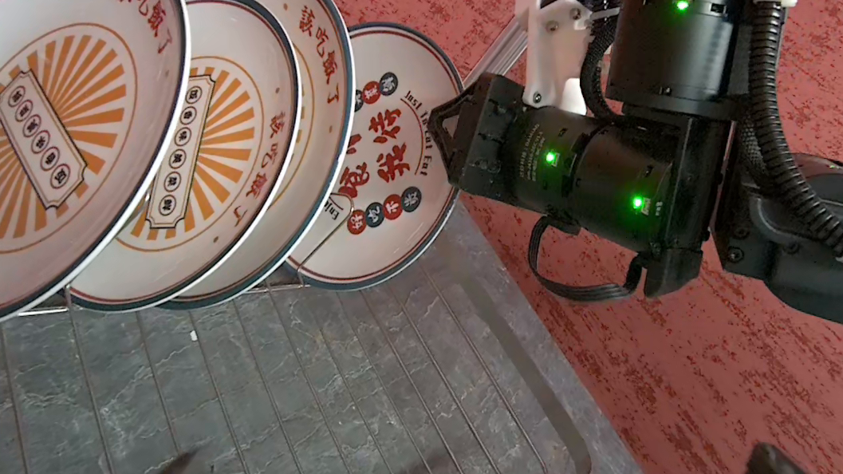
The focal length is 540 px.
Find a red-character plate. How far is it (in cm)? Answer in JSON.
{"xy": [395, 195], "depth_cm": 41.3}
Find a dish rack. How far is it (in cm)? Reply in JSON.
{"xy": [373, 415], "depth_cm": 40.0}
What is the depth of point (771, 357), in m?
0.62
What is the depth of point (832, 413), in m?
0.59
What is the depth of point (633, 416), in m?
0.70
